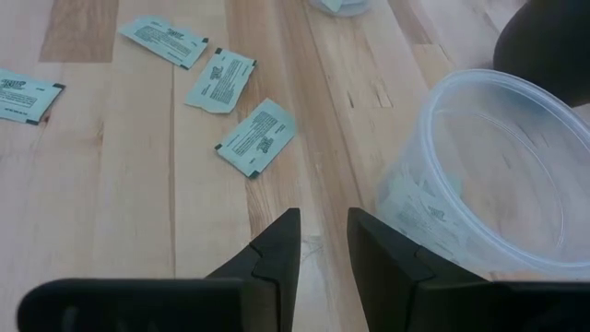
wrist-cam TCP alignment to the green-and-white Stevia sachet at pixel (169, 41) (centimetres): 11.3 left, 6.8 up
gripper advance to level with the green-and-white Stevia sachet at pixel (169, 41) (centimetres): 16.4
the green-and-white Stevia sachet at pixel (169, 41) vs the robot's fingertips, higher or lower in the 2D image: higher
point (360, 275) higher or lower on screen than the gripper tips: lower
